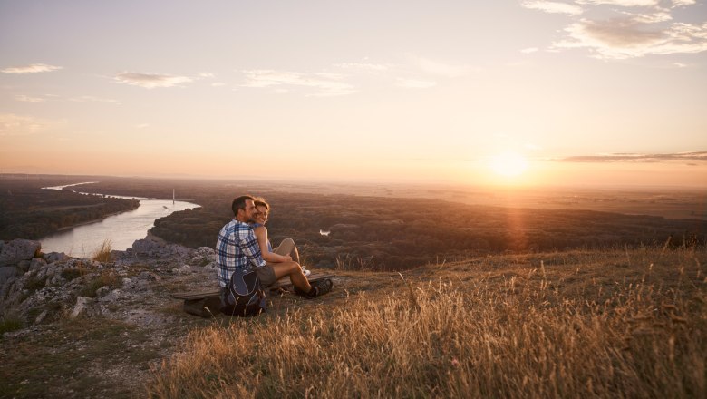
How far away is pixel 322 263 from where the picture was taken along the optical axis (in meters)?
26.3

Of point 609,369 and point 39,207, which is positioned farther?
point 39,207

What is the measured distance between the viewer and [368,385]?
9.89 feet

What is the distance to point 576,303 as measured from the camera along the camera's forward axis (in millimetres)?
5406

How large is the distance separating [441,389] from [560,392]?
84cm

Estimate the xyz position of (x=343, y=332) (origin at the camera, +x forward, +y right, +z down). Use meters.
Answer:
(4.54, -0.13, 1.60)

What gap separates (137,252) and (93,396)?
47.0 feet

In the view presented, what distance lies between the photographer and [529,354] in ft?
9.53

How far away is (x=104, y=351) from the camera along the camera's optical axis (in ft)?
18.4

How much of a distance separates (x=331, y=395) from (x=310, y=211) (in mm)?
70424

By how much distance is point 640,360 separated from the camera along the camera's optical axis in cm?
259

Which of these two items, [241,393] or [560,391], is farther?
[241,393]

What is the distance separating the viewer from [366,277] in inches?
406

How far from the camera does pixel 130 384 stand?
14.6 ft

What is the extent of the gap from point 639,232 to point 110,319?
57143mm

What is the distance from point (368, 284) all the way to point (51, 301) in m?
7.66

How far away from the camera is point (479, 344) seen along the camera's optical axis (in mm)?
3346

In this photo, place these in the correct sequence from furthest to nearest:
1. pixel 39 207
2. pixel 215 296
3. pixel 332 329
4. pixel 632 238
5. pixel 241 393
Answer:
pixel 39 207
pixel 632 238
pixel 215 296
pixel 332 329
pixel 241 393

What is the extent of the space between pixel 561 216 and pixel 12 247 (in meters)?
73.3

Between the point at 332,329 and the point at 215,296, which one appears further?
the point at 215,296

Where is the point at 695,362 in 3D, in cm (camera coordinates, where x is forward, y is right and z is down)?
(208, 189, 90)

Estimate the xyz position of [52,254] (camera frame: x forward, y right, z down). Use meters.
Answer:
(15.12, -12.07, 2.20)

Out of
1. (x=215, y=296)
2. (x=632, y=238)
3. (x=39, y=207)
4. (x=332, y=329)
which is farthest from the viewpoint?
(x=39, y=207)
